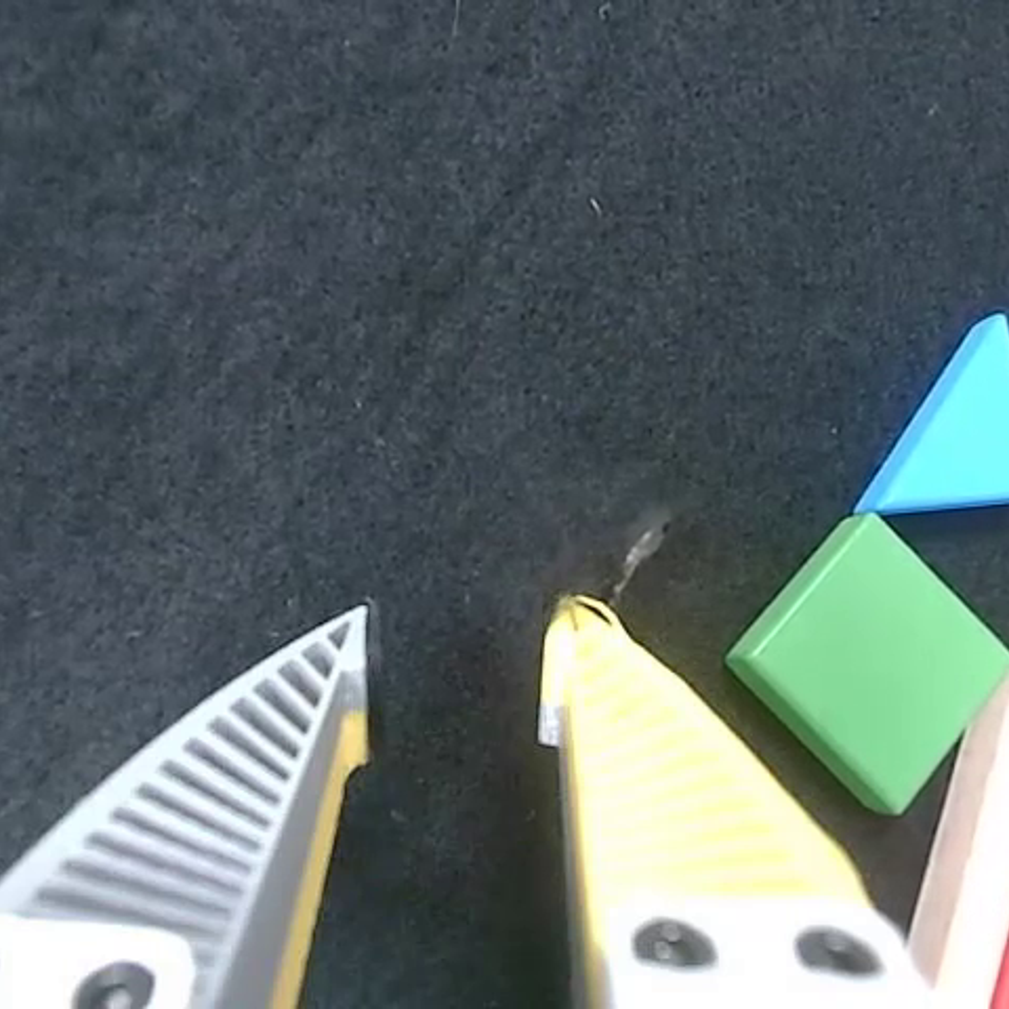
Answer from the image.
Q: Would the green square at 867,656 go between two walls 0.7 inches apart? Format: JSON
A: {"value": false}
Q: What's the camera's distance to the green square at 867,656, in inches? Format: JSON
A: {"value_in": 6.0}
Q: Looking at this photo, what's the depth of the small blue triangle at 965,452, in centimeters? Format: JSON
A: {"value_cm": 16.2}
